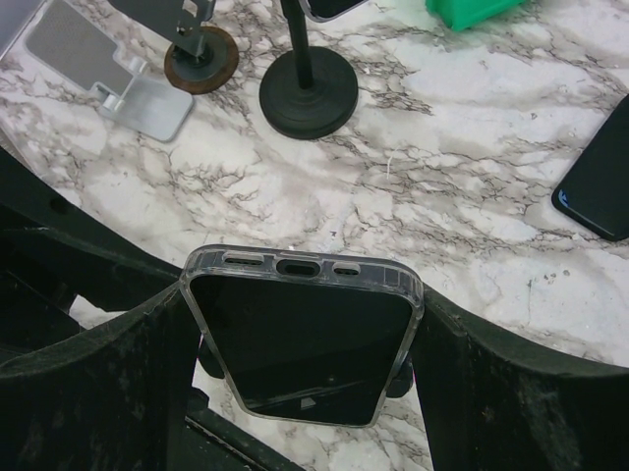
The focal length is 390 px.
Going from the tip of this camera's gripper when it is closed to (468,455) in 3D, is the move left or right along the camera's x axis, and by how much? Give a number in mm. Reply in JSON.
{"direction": "right", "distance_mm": 38}

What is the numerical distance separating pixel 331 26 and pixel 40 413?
0.49m

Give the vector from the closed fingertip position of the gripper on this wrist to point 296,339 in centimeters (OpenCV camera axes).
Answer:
(-0.1, 1.5, -1.7)

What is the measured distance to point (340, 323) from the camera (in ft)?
0.40

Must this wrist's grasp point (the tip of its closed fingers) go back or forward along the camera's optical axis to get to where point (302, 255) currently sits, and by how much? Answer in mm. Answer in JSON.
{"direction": "back", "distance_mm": 40}

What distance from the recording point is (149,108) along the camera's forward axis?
1.493ft

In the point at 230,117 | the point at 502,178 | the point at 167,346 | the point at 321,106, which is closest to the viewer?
the point at 167,346

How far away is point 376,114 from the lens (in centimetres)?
42.4

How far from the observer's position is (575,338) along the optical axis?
0.35m

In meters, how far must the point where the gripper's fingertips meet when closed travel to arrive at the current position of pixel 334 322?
0.03

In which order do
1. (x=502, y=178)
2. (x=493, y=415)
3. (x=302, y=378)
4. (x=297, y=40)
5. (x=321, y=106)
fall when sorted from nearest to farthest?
(x=493, y=415), (x=302, y=378), (x=297, y=40), (x=502, y=178), (x=321, y=106)

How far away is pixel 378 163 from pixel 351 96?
0.08 metres

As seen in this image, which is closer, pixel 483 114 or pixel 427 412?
pixel 427 412

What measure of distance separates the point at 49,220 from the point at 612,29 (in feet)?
1.79

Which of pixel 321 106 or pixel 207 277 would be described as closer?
pixel 207 277

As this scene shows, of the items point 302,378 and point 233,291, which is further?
point 302,378

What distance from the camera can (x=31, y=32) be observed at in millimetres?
351

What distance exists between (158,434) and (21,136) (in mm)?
533

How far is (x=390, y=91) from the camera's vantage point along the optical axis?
0.43 m

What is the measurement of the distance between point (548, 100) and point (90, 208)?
1.708 ft

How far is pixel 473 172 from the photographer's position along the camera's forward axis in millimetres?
395

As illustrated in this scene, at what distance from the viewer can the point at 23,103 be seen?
0.49 m

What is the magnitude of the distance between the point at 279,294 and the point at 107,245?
0.09m

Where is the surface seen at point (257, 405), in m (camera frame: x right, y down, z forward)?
(-0.029, 0.081, 0.186)

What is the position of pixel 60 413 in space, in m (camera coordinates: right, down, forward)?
(-0.043, 0.030, 0.064)

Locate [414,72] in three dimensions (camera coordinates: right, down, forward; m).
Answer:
(0.109, -0.187, 0.430)

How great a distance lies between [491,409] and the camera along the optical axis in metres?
0.07
